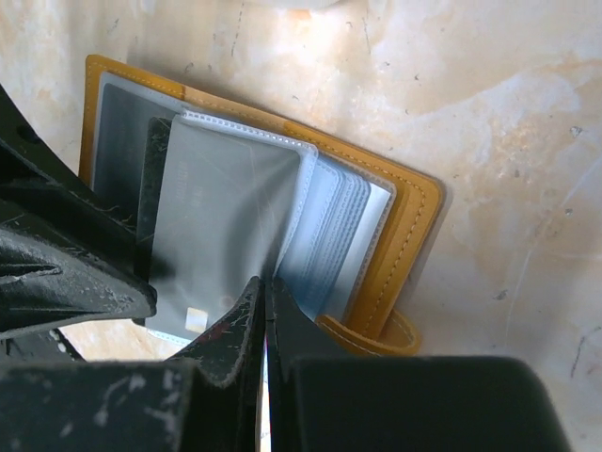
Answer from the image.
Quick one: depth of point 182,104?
6.0 inches.

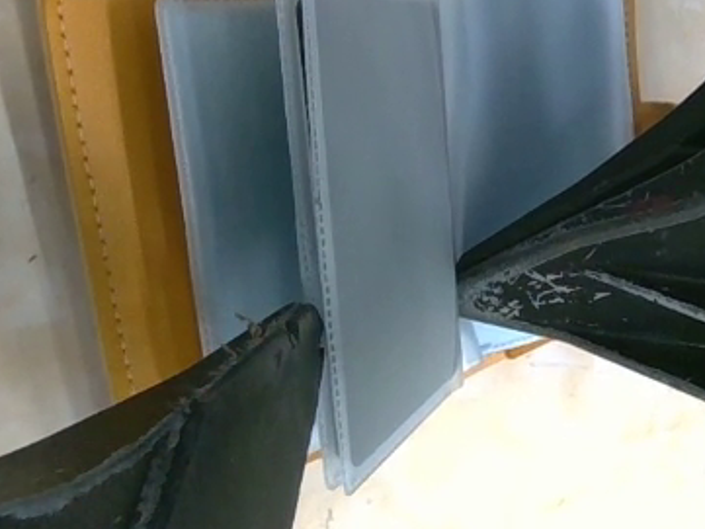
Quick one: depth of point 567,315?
7.3 inches.

